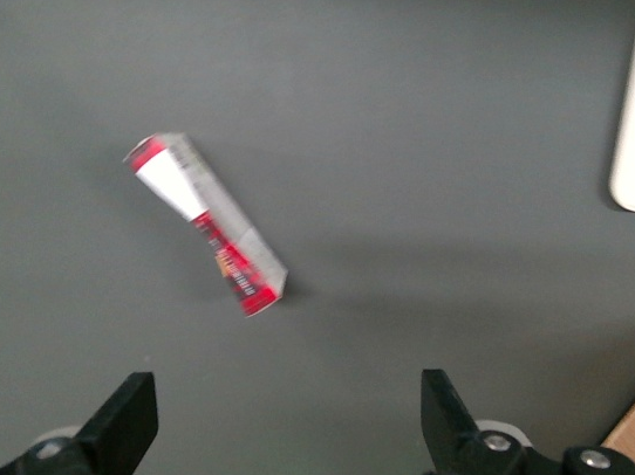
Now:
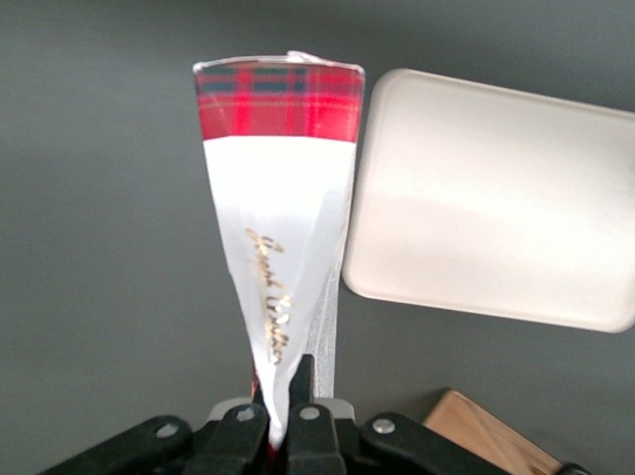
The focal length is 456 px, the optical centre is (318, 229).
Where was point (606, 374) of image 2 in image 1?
out of view
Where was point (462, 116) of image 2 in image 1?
out of view
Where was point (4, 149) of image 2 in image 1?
[284, 104]
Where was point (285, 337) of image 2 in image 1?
moved
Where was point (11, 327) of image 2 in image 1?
[293, 271]
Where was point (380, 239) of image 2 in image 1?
out of view
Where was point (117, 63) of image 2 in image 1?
[387, 8]
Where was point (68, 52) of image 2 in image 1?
[341, 2]
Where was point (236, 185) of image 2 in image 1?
moved
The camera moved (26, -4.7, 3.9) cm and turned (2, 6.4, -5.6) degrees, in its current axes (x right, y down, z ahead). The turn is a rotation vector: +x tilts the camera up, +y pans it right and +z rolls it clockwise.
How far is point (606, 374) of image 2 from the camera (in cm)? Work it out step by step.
Same point in image 1: out of view, so can't triangulate
Estimated depth ≈ 58.9 cm
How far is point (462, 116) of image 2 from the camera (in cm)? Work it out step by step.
Same point in image 1: out of view, so can't triangulate
Estimated depth ≈ 51.9 cm
